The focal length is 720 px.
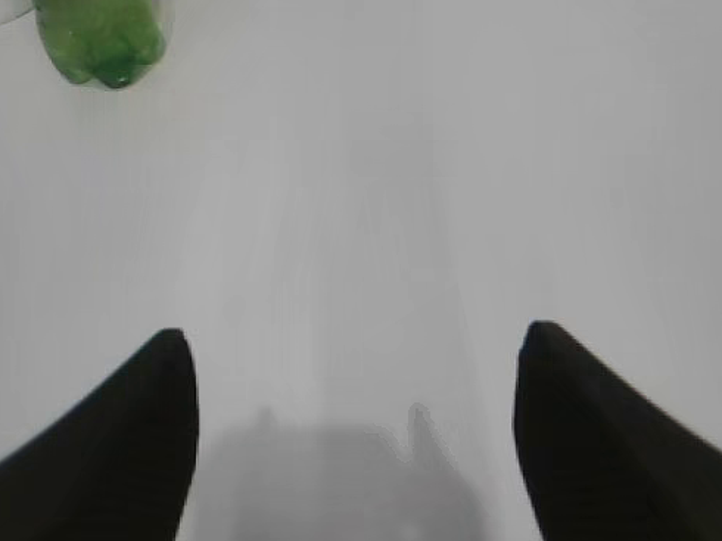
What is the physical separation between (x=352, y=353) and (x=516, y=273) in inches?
3.29

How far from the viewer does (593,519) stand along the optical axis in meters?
0.092

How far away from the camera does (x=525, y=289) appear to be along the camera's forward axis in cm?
32.4

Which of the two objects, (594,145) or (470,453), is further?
(594,145)

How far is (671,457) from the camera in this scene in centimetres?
8.1

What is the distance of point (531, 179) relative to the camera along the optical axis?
0.356m

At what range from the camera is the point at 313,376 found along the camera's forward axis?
0.999 feet

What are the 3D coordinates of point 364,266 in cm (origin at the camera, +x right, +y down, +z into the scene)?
(0.2, -0.2, 33.2)

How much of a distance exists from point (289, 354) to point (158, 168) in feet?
0.408

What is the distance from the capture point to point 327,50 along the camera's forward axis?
0.408m

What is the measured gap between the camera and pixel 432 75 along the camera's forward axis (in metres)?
0.395

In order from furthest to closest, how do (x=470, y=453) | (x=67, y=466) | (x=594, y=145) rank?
(x=594, y=145), (x=470, y=453), (x=67, y=466)

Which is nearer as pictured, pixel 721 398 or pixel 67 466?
pixel 67 466

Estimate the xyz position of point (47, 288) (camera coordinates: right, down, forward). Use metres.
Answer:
(-0.140, 0.008, 0.328)

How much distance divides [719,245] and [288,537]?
0.230m

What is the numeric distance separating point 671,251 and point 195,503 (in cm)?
23.3

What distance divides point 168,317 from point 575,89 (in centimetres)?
24.3

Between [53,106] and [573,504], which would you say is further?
[53,106]

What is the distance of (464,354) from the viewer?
308 mm

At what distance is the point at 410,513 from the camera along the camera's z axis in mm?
276

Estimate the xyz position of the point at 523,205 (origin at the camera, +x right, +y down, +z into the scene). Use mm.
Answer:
(79, -31, 348)

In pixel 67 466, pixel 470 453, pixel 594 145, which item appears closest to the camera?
pixel 67 466

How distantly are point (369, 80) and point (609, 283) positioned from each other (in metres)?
0.169
